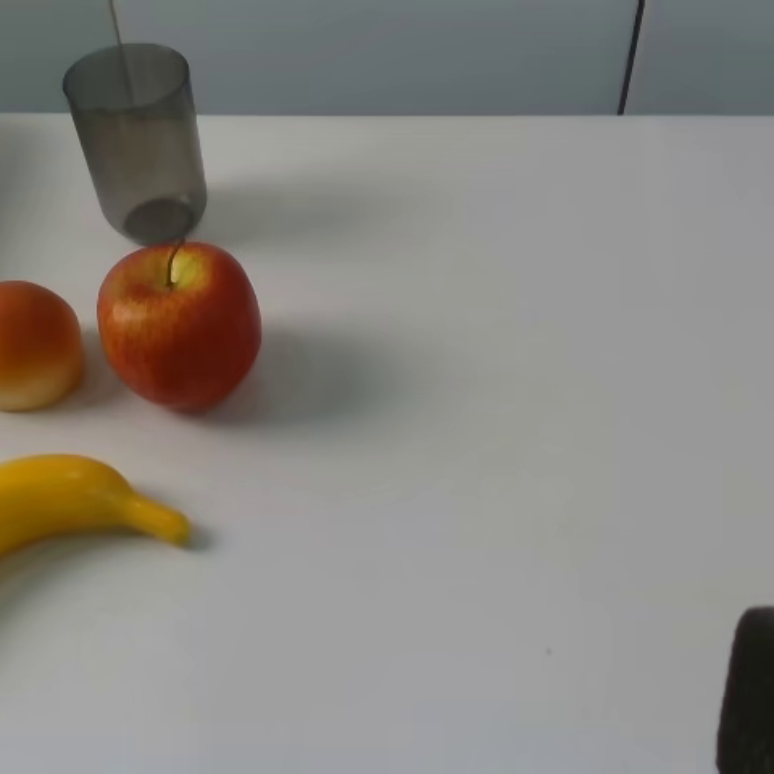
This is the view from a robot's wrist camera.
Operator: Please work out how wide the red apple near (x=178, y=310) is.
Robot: 7.6 centimeters
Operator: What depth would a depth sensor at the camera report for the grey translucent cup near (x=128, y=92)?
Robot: 56.5 centimeters
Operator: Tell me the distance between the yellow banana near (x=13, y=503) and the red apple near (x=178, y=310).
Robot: 11.2 centimeters
